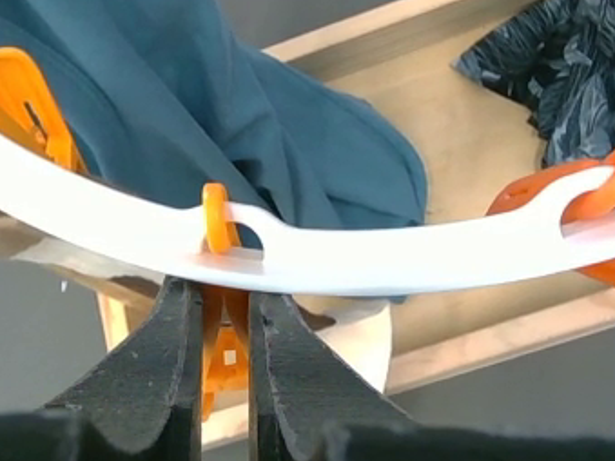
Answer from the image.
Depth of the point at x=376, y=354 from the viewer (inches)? 13.0 in
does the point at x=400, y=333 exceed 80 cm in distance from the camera No
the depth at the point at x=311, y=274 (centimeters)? 12.1 cm
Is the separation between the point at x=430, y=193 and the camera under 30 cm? No
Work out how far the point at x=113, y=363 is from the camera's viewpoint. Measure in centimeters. 9.2 cm
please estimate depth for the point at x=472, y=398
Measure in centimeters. 45.7 cm
